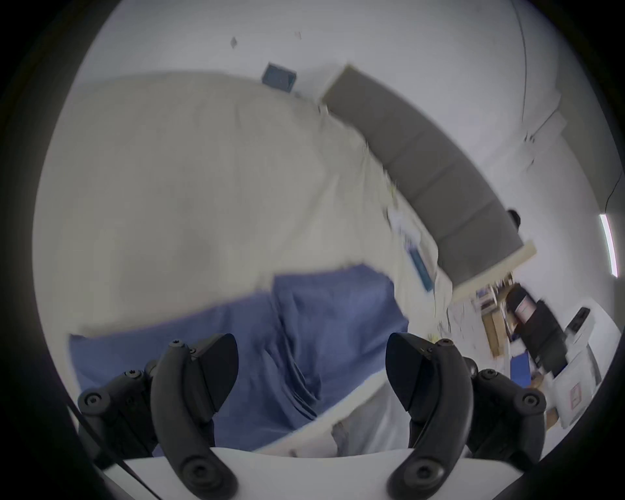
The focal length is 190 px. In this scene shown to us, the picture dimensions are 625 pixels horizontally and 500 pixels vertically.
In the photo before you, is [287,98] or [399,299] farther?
[287,98]

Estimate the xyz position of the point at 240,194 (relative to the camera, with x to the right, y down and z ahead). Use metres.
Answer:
(-0.110, -0.085, 0.257)

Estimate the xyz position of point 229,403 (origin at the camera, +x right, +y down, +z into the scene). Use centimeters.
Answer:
(-8.2, 14.9, 12.6)

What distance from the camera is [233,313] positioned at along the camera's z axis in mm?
177

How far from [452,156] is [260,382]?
0.71 metres

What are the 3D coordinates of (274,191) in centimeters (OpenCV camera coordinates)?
(-6.6, -10.0, 29.7)

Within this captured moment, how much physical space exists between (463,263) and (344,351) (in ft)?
1.60

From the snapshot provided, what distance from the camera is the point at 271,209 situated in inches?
10.92

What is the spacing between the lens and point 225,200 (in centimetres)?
23.8

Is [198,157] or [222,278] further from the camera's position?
[198,157]

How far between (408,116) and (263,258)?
0.71 meters

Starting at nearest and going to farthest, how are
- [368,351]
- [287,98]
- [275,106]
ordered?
[368,351]
[275,106]
[287,98]

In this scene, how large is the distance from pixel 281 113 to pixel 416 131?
18.36 inches

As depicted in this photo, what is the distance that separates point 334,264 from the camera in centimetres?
29.7

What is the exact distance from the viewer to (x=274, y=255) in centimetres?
24.5

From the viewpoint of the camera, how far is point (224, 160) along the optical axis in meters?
0.27

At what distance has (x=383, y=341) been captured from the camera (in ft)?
0.73

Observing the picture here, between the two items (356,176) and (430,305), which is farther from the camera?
(356,176)

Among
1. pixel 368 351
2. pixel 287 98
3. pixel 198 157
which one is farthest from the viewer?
pixel 287 98

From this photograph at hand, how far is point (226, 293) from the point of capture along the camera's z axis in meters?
0.19

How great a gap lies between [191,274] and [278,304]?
0.10 metres

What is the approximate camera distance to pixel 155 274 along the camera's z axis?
14.8cm

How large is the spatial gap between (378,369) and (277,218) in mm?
274
